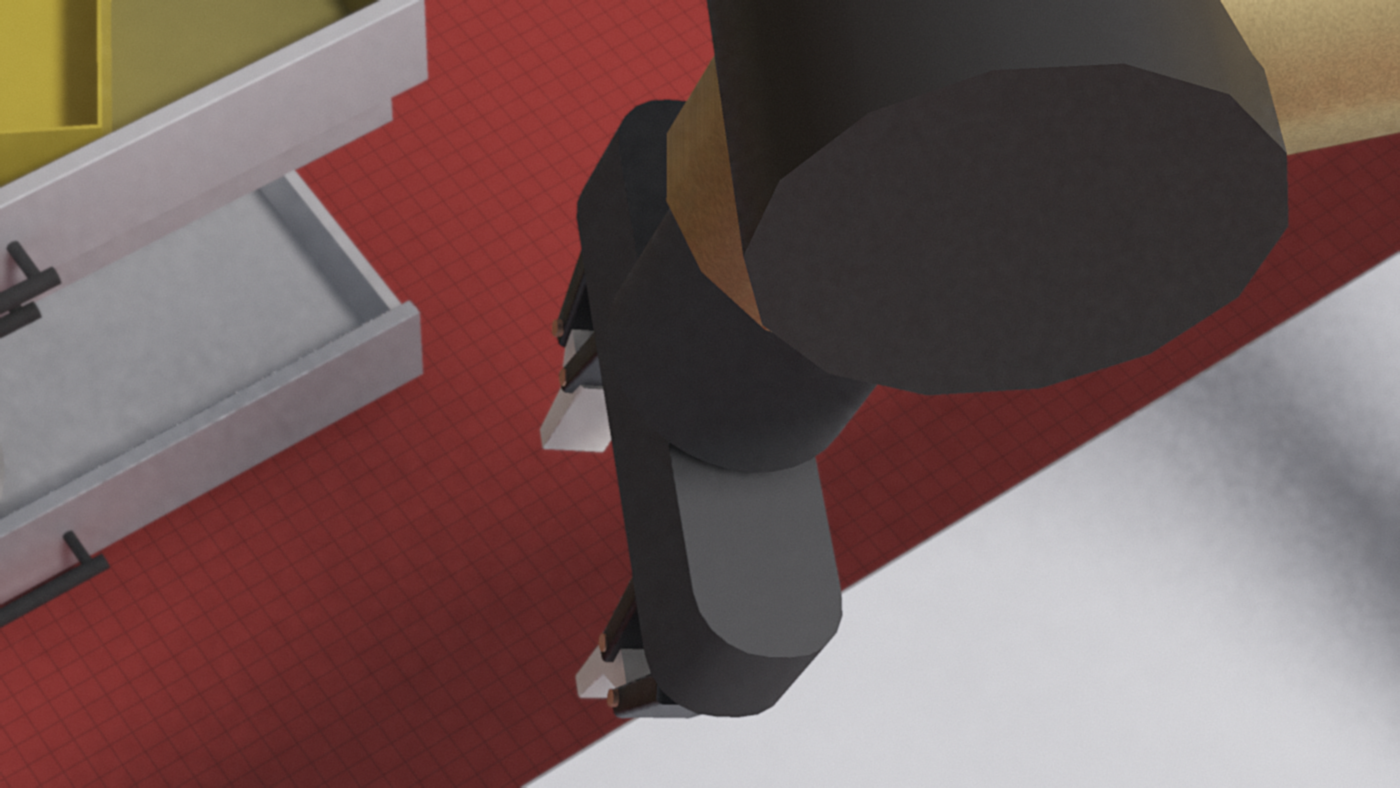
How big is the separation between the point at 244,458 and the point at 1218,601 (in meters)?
0.953

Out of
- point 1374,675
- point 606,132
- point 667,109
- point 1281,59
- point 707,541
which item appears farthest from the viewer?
point 606,132

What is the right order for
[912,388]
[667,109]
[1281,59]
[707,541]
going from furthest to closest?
[667,109]
[707,541]
[912,388]
[1281,59]

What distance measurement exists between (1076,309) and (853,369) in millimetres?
46

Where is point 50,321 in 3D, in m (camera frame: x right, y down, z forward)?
(-0.437, -0.049, 2.101)

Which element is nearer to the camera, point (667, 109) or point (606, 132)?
point (667, 109)

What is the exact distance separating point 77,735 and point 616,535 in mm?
367

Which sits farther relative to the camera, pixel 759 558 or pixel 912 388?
pixel 759 558

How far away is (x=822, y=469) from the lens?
6.806 feet

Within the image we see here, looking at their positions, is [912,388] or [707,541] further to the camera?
[707,541]

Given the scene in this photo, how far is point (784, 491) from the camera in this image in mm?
726

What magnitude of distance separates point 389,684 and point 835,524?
31.2cm

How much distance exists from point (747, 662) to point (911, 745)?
48.8 centimetres

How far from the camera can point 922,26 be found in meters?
0.566

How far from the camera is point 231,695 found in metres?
1.961

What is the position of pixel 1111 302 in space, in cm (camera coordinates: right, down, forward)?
(8.2, -1.8, 62.0)

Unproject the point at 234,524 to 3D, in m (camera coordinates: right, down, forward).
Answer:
(-0.303, 0.085, 2.031)

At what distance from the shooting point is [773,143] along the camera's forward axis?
580mm

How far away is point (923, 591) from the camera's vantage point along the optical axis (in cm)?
121.8

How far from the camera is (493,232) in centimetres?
217.2

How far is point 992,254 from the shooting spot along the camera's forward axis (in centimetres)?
60.2

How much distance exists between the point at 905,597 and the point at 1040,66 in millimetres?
675

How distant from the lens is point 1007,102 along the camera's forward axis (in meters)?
0.563
